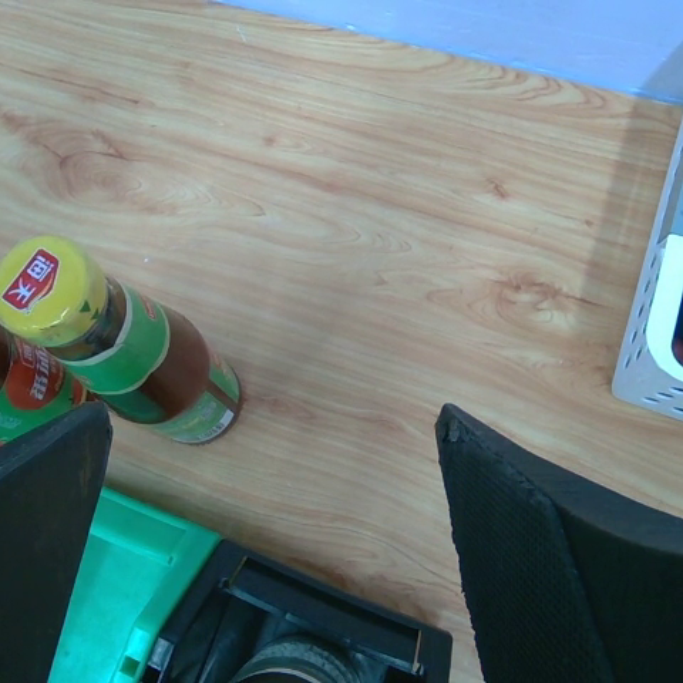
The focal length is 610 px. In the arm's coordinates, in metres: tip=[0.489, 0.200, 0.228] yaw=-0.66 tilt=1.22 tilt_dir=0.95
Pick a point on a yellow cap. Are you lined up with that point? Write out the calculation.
Yellow cap: at (46, 283)
Where the gripper would land if lowered vertically: (320, 498)
Gap right in the image ≈ -0.067 m
Gap up in the image ≈ 0.044 m
Image right, in the arm's axes = (cos(yaw), sin(yaw)) = (cos(-0.66), sin(-0.66)) = (0.790, -0.613)
Image up, in the arm's axes = (-sin(yaw), cos(yaw)) = (0.613, 0.790)
Move = gap right * image right + gap up * image up = -0.067 * (0.790, -0.613) + 0.044 * (0.613, 0.790) = (-0.026, 0.076) m
Target = tip + move = (0.489, 0.200) + (-0.026, 0.076) = (0.463, 0.276) m
Length of the move = sqrt((-0.026)^2 + 0.076^2) = 0.080 m
Lined up (within 0.02 m)? 0.080 >= 0.02, so no
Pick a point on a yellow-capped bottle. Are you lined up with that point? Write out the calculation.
Yellow-capped bottle: at (130, 347)
Where the gripper would land if lowered vertically: (320, 498)
Gap right in the image ≈ -0.056 m
Gap up in the image ≈ 0.038 m
Image right, in the arm's axes = (cos(yaw), sin(yaw)) = (cos(-0.66), sin(-0.66)) = (0.790, -0.613)
Image up, in the arm's axes = (-sin(yaw), cos(yaw)) = (0.613, 0.790)
Move = gap right * image right + gap up * image up = -0.056 * (0.790, -0.613) + 0.038 * (0.613, 0.790) = (-0.021, 0.064) m
Target = tip + move = (0.489, 0.200) + (-0.021, 0.064) = (0.468, 0.264) m
Length of the move = sqrt((-0.021)^2 + 0.064^2) = 0.067 m
Lined up (within 0.02 m)? 0.067 >= 0.02, so no
